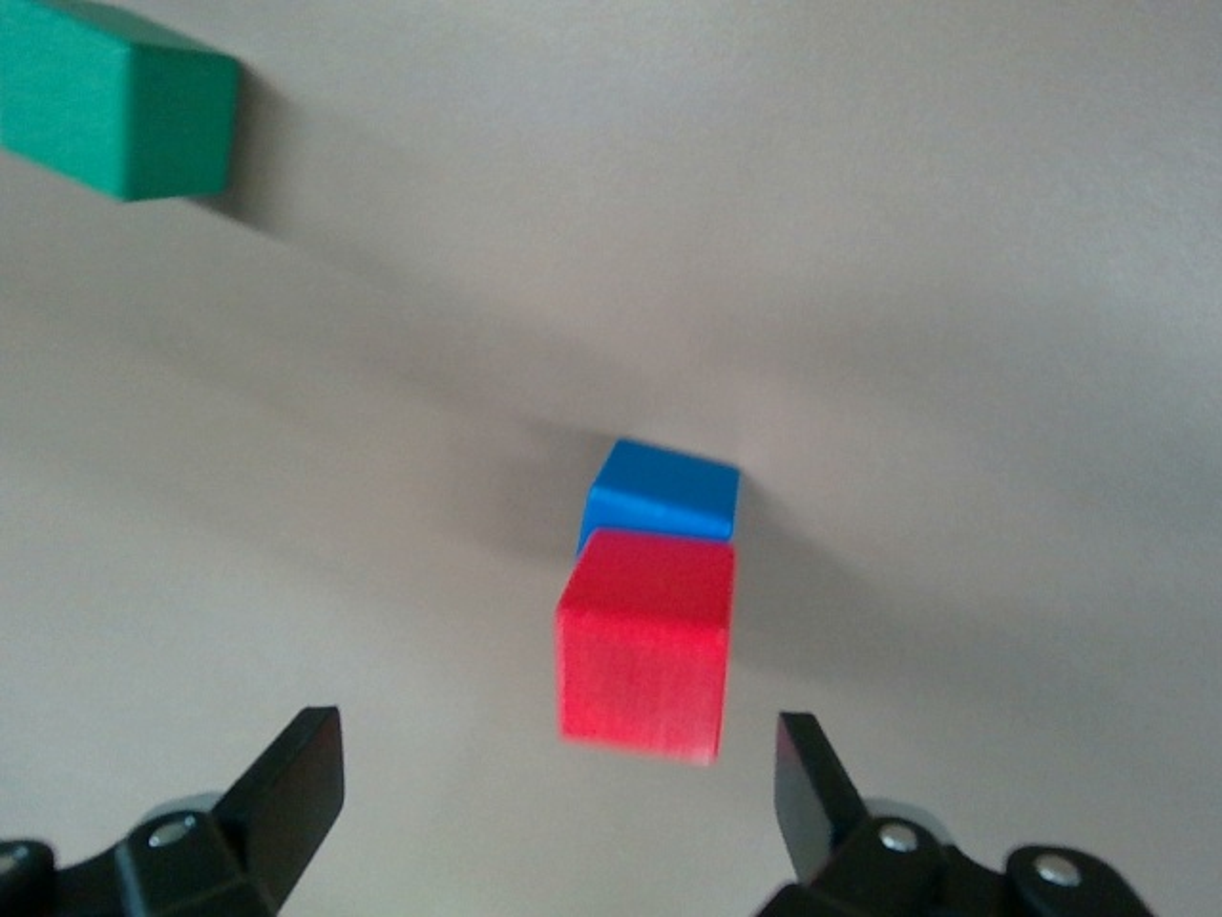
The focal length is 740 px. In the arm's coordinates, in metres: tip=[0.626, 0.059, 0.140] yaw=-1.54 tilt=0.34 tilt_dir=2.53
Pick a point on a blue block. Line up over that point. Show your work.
Blue block: pixel (652, 488)
Going straight down, the gripper lands at: (604, 629)
Offset right in the picture: about 0.002 m
Offset up in the picture: about 0.013 m
Picture right, in the arm's axes = (cos(yaw), sin(yaw)) = (cos(-1.54), sin(-1.54)) = (0.031, -1.000)
Picture up, in the arm's axes = (-sin(yaw), cos(yaw)) = (1.000, 0.031)
Move = offset right * picture right + offset up * picture up = 0.002 * (0.031, -1.000) + 0.013 * (1.000, 0.031) = (0.013, -0.002) m
Target = tip + move = (0.626, 0.059) + (0.013, -0.002) = (0.639, 0.057) m
Length of the move = sqrt(0.013^2 + (-0.002)^2) = 0.013 m
Lined up already (within 0.02 m)? 0.013 < 0.02, so yes
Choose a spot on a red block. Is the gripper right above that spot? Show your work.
Red block: pixel (642, 616)
Going straight down, the gripper lands at: (604, 629)
Offset right in the picture: about 0.009 m
Offset up in the picture: about 0.003 m
Picture right, in the arm's axes = (cos(yaw), sin(yaw)) = (cos(-1.54), sin(-1.54)) = (0.031, -1.000)
Picture up, in the arm's axes = (-sin(yaw), cos(yaw)) = (1.000, 0.031)
Move = offset right * picture right + offset up * picture up = 0.009 * (0.031, -1.000) + 0.003 * (1.000, 0.031) = (0.003, -0.009) m
Target = tip + move = (0.626, 0.059) + (0.003, -0.009) = (0.629, 0.050) m
Length of the move = sqrt(0.003^2 + (-0.009)^2) = 0.009 m
Lined up (within 0.02 m)? 0.009 < 0.02, so yes
